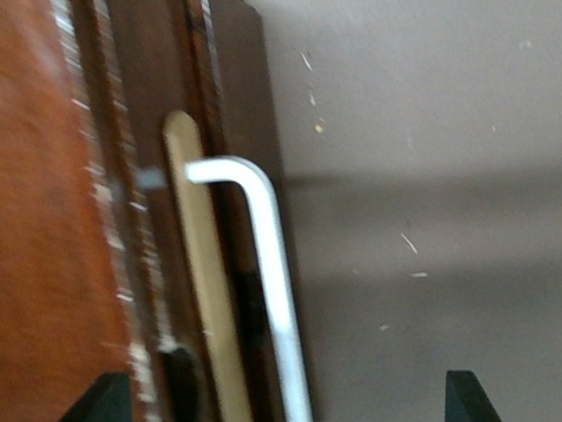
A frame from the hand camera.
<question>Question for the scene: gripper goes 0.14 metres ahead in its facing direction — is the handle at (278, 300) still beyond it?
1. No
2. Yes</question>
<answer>1.</answer>
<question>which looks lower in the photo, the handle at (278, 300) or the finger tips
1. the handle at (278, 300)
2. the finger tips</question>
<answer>2.</answer>
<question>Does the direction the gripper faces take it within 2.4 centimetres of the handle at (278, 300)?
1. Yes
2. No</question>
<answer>1.</answer>
